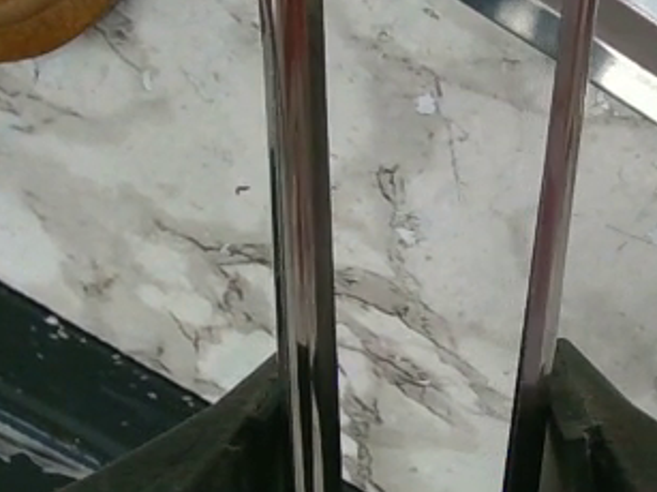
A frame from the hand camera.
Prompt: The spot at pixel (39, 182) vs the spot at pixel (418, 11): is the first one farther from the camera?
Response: yep

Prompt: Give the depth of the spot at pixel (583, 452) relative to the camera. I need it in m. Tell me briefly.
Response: Its depth is about 0.088 meters.

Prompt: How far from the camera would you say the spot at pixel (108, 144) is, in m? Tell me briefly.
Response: That's 0.275 meters.

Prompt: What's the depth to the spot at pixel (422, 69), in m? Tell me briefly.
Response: 0.237 meters from the camera.

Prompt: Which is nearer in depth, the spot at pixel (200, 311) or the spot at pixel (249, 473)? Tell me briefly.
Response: The spot at pixel (249, 473) is closer.

